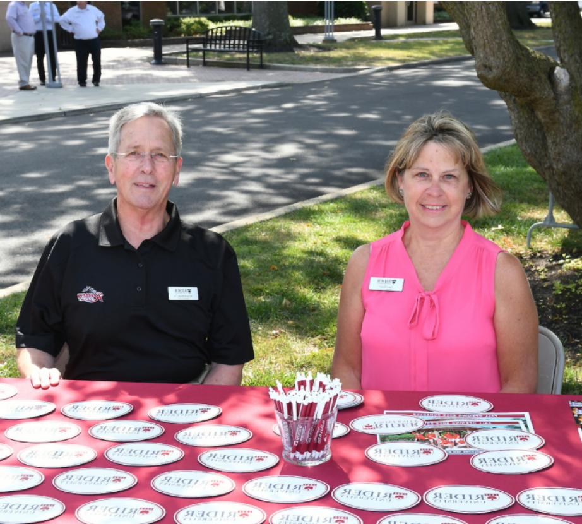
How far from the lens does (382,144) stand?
12.0 meters

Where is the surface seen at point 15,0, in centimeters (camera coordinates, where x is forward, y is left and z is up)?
(1731, 607, 576)

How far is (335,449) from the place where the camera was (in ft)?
7.23

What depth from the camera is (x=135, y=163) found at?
10.8 feet

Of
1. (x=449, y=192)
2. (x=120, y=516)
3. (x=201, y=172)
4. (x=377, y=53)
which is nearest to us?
(x=120, y=516)

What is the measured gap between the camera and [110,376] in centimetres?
320

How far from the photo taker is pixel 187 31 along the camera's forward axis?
32.3 meters

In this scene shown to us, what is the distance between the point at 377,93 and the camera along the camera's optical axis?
17328mm

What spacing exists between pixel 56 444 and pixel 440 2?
12.6ft

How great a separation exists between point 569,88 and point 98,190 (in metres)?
5.84

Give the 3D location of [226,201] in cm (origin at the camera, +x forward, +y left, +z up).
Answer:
(885, 73, 69)

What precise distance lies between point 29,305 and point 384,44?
90.2 feet

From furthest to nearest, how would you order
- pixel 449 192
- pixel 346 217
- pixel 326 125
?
pixel 326 125
pixel 346 217
pixel 449 192

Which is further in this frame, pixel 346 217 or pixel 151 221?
pixel 346 217

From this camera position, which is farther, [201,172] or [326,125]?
[326,125]

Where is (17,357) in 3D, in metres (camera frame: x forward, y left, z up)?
(3.19, 1.11, -0.39)

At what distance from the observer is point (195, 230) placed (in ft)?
11.1

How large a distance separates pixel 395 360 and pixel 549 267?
3798 mm

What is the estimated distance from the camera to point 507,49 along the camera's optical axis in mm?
4414

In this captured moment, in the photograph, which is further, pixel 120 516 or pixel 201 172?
pixel 201 172

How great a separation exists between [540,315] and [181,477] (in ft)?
13.7

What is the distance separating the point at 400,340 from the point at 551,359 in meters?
0.65

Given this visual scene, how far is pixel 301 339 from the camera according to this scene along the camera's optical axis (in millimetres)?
5348
